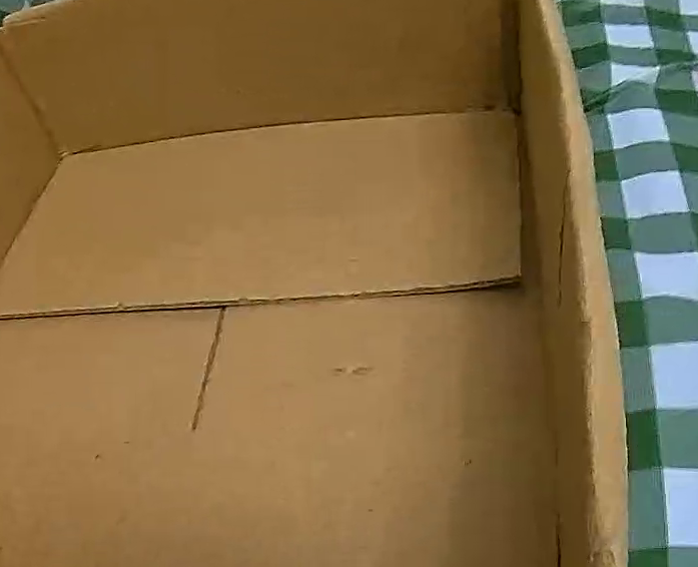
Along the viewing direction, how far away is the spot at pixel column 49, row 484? ~273 millimetres
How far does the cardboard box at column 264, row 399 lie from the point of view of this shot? ~283 millimetres
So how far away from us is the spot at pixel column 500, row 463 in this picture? ~242 millimetres
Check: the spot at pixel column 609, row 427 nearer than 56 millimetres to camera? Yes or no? no
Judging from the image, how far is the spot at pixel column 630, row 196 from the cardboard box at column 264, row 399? ~214 millimetres
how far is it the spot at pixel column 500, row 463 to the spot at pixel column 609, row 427 ~116 millimetres
